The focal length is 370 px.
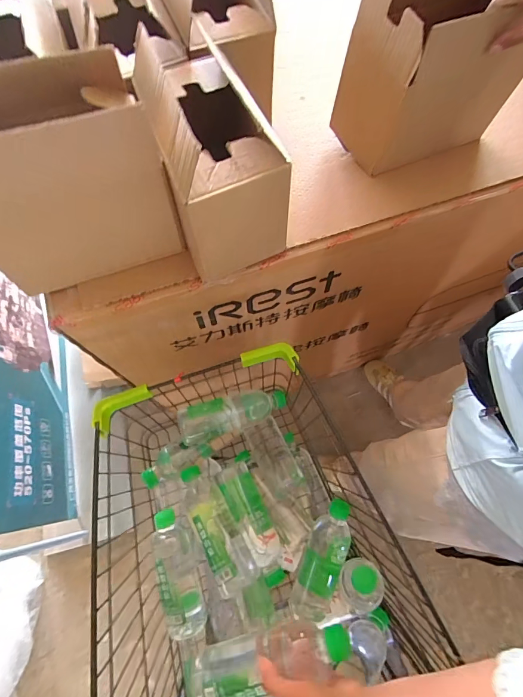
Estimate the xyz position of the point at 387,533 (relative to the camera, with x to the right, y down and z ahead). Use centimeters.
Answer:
(15.5, 22.6, 45.9)

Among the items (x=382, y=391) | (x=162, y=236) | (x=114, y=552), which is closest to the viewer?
(x=162, y=236)

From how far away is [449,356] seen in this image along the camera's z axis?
4.493 ft

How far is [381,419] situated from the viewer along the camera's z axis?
48.71 inches

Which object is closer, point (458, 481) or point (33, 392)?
point (458, 481)

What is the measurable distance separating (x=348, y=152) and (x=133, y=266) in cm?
41.6

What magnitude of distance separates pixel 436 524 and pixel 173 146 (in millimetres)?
600

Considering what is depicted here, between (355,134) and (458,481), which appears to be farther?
(355,134)

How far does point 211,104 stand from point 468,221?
0.484 meters

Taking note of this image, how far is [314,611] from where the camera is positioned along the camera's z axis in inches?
24.92

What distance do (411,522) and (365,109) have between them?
673mm

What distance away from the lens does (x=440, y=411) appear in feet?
2.300

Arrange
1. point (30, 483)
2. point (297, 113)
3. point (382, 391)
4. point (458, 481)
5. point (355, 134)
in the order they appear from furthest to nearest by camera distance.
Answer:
point (382, 391), point (30, 483), point (297, 113), point (355, 134), point (458, 481)

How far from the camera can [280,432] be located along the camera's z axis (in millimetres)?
756

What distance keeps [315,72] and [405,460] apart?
77.6cm

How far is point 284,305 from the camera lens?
2.251 feet

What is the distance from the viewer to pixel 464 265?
830 millimetres

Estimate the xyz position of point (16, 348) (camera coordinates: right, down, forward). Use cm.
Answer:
(-61.8, -0.3, 94.4)

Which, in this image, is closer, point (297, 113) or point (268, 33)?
point (268, 33)

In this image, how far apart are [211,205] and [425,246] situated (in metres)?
0.467

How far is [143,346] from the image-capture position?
25.97 inches

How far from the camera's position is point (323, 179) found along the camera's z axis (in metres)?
0.608

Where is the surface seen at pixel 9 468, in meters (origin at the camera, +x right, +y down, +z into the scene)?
(-0.552, 0.262, 0.835)
